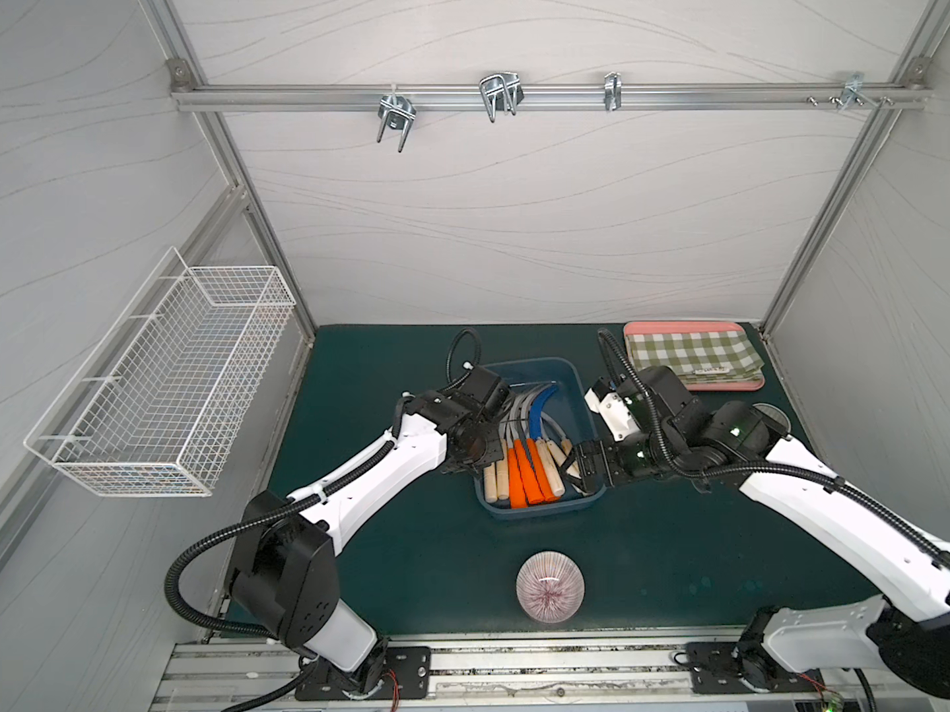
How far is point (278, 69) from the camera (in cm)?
80.5
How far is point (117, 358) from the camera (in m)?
0.640
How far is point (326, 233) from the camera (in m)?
1.045
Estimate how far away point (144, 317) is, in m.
0.693
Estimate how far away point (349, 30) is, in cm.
76.5
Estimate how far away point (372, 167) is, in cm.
93.8
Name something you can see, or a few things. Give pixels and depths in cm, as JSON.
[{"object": "pink tray", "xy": [632, 329], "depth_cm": 124.8}, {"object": "metal bracket hook", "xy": [853, 88], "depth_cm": 78.0}, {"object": "small metal ring hook", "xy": [614, 96], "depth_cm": 79.2}, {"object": "purple striped bowl", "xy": [550, 586], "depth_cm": 82.4}, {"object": "metal U-bolt hook", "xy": [500, 92], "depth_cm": 78.4}, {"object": "aluminium crossbar", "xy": [879, 94], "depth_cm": 81.2}]
